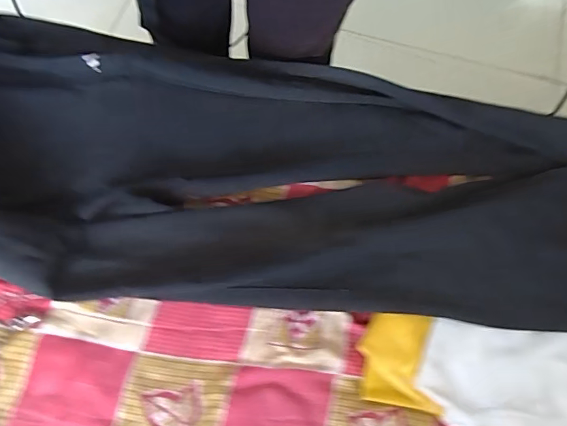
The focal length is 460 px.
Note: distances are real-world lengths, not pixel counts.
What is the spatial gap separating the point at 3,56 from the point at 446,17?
4.727 ft

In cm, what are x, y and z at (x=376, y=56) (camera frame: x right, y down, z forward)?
(31.7, -53.8, 158.3)

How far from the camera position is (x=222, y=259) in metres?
0.458

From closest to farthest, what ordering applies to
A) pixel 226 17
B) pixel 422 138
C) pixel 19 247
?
pixel 19 247, pixel 422 138, pixel 226 17

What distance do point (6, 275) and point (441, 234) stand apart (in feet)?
1.390

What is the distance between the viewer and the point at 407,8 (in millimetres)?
1646

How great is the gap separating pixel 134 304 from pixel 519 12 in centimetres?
151.0

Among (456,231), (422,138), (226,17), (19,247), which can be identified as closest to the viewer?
(19,247)

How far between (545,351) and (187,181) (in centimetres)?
39.2

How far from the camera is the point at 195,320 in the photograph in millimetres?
477

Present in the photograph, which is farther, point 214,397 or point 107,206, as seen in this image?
point 107,206

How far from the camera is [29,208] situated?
467 millimetres

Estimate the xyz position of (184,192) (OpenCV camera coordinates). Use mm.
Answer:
(-109, -23, 500)

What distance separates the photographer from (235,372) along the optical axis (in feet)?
1.501

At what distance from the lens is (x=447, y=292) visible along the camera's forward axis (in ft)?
1.519

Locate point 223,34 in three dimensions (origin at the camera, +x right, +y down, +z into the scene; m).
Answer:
(-0.094, -0.276, 0.705)

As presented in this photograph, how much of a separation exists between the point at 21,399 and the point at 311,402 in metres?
0.283

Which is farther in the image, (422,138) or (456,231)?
(422,138)

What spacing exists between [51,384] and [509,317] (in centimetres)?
45.2

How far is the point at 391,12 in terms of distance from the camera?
1.665m

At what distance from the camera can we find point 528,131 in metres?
0.540

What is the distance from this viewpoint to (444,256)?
1.551 feet

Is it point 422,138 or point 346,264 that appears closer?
point 346,264
